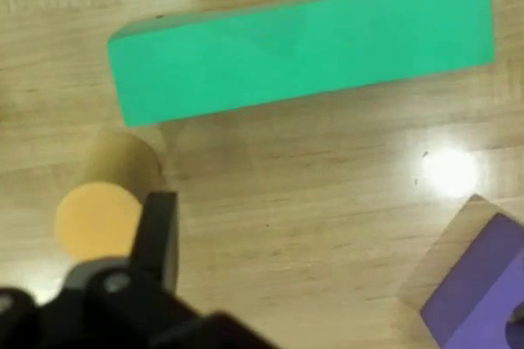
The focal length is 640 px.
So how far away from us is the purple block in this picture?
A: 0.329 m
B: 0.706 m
A
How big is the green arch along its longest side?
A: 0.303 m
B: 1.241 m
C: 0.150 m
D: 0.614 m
C
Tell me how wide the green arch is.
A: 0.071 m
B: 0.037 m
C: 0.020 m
B
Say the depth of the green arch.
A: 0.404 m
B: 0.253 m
B
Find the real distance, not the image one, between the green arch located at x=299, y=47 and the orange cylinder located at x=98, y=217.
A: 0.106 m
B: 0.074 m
A
